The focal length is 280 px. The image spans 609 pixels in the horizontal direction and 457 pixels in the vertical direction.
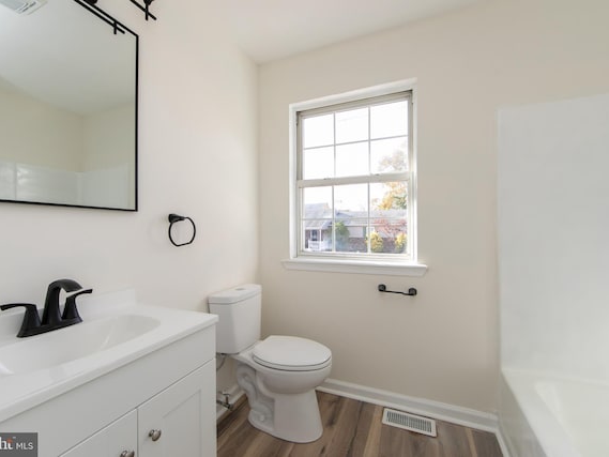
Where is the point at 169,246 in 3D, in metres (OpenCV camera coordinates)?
(-0.67, 0.09, 1.38)

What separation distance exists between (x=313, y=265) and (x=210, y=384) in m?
1.07

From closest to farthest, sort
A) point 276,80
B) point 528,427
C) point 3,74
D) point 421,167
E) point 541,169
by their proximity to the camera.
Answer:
point 3,74
point 528,427
point 541,169
point 421,167
point 276,80

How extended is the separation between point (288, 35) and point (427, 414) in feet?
8.39

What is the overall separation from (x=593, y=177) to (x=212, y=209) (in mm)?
1980

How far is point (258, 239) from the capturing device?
214cm

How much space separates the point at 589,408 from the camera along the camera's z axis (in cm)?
123

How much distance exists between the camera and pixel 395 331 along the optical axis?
69.1 inches

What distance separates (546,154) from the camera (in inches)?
54.8

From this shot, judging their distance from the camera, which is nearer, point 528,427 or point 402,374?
point 528,427

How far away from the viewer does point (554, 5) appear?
1.43 meters

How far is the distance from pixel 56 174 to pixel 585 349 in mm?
2369

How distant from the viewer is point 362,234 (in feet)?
6.44

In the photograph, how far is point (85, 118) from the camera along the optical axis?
1052 mm

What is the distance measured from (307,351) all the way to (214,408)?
0.63 metres

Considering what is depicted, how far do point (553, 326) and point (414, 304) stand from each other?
66 cm

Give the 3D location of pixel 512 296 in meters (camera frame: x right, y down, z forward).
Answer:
(1.09, 0.36, 1.44)

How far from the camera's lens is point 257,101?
7.04 feet

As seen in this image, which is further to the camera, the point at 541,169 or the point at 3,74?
the point at 541,169

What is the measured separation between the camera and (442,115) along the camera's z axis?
5.41ft

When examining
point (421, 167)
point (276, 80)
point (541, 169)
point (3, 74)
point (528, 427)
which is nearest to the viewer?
point (3, 74)

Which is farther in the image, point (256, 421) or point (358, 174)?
point (358, 174)

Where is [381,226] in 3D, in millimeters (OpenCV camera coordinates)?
(536, -14, 1913)
